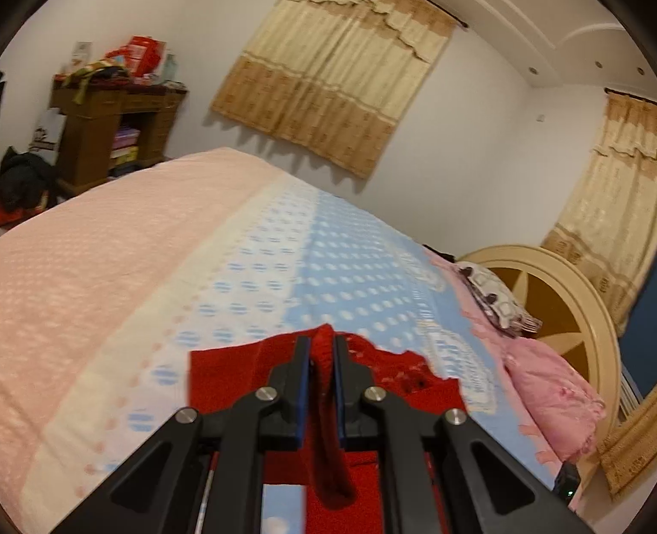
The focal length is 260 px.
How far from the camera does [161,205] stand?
51.4cm

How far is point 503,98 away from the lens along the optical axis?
1723mm

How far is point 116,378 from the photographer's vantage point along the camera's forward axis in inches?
7.96

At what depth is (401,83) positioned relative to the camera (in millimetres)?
1727

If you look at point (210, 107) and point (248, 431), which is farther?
point (210, 107)

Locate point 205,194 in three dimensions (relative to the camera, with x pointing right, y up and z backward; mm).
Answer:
(-355, 215, -674)

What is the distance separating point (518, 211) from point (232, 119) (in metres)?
2.458

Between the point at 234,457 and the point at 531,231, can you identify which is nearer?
the point at 234,457

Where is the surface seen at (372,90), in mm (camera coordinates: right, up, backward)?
(367, 1463, -1771)

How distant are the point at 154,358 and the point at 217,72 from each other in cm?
241.3

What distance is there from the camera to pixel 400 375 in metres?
0.460

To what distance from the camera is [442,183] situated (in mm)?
2188

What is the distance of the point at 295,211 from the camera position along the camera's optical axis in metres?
0.886

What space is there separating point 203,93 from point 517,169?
2.806 metres

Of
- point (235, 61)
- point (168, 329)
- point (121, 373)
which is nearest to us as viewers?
point (121, 373)

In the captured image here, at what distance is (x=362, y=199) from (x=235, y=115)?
4.452ft

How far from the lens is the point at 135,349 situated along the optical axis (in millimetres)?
247

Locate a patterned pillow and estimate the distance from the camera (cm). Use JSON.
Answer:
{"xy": [495, 298], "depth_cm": 116.7}
